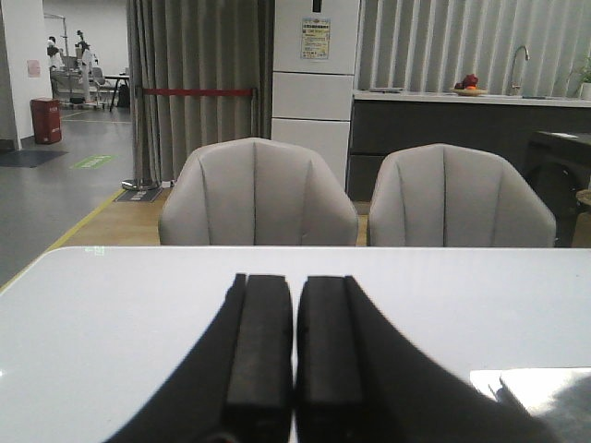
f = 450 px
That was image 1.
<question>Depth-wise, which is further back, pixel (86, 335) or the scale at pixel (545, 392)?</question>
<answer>Pixel (86, 335)</answer>
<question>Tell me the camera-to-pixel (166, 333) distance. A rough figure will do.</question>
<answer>0.62 m</answer>
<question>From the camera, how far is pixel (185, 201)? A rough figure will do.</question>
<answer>1.07 m</answer>
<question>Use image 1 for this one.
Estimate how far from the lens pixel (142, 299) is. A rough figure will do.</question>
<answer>0.70 m</answer>
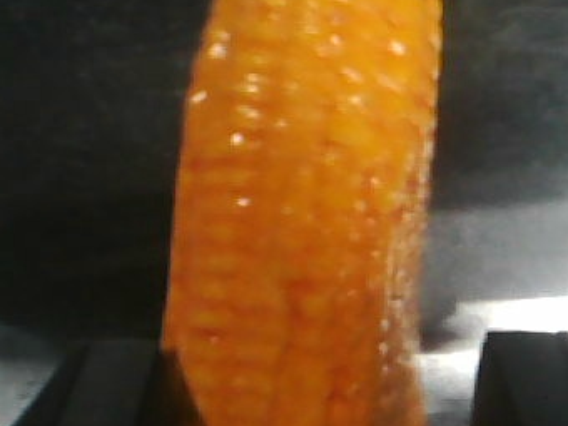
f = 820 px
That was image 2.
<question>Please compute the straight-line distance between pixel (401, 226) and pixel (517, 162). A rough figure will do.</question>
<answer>0.04 m</answer>
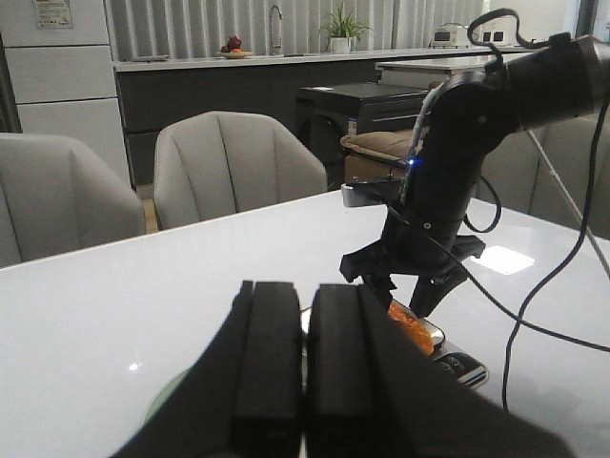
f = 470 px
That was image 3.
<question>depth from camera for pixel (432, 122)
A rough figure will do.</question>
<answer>0.38 m</answer>
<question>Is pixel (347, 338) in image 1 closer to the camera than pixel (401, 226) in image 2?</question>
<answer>Yes</answer>
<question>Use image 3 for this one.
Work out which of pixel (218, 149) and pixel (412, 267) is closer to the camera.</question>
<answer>Pixel (412, 267)</answer>
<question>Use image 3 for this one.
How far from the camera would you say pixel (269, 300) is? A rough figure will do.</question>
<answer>0.10 m</answer>
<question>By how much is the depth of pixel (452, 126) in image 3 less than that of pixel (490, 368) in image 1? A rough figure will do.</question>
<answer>0.20 m</answer>
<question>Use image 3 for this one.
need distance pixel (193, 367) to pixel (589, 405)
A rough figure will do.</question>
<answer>0.52 m</answer>
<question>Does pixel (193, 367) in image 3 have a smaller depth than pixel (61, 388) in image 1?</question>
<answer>Yes</answer>
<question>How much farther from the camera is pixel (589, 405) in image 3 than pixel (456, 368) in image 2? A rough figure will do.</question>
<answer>0.31 m</answer>
